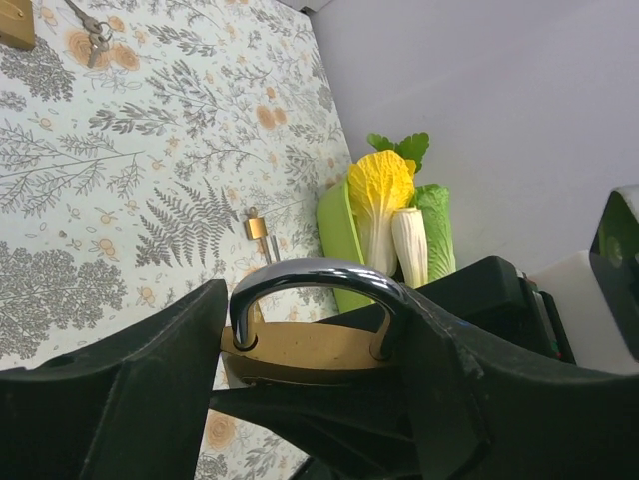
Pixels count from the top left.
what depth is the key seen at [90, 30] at Approximately 0.394 m.
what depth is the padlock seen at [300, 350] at Approximately 0.138 m.
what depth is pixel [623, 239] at Approximately 0.107 m.
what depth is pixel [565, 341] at Approximately 0.130 m.
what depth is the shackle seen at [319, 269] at Approximately 0.104 m.
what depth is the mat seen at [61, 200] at Approximately 0.339 m.
